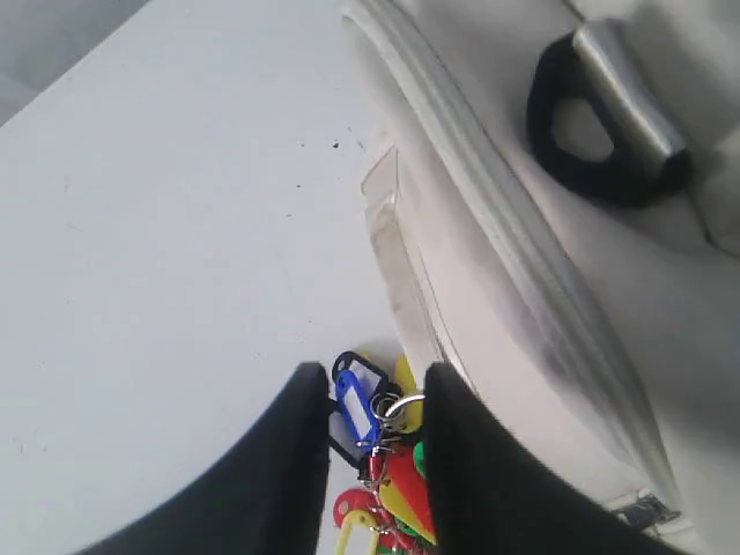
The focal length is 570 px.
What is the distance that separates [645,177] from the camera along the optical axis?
14.1 cm

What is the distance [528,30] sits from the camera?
16.4 cm

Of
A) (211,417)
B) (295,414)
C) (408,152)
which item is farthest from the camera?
(211,417)

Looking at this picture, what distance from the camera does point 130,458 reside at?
38.0 centimetres

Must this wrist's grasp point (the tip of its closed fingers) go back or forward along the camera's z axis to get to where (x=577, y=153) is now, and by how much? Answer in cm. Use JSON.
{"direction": "forward", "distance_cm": 2.9}

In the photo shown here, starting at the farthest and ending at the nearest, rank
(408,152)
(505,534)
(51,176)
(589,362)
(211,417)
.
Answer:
(51,176), (211,417), (408,152), (589,362), (505,534)

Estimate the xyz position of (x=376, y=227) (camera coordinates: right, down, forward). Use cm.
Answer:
(0.5, -1.4, 33.1)

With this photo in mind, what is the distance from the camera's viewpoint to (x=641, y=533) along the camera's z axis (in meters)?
0.062

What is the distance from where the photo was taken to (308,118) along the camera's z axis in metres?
0.418

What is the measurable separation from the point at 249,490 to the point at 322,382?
35mm

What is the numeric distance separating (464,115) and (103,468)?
359mm

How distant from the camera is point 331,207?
38.8 cm

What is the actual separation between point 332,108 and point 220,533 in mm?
376

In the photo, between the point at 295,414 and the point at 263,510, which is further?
the point at 295,414

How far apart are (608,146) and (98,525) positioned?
0.384 metres

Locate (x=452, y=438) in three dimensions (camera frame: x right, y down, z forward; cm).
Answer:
(1.3, 2.9, 8.7)

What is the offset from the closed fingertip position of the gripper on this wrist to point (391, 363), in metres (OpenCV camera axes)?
(0.012, 0.035, 0.218)

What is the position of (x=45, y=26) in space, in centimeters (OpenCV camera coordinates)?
(-30.5, -21.3, 54.3)

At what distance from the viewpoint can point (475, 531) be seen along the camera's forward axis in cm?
7.1

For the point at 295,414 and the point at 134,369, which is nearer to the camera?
the point at 295,414

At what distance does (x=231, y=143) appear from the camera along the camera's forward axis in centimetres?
43.6

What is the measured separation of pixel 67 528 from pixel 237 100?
32.4cm

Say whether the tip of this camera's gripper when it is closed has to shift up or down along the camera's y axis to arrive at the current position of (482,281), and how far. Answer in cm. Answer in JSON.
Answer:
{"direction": "up", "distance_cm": 2.4}

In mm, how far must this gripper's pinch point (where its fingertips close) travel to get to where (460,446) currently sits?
38

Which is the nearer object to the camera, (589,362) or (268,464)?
(268,464)

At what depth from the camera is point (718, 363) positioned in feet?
0.380

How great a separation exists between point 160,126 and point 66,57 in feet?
0.636
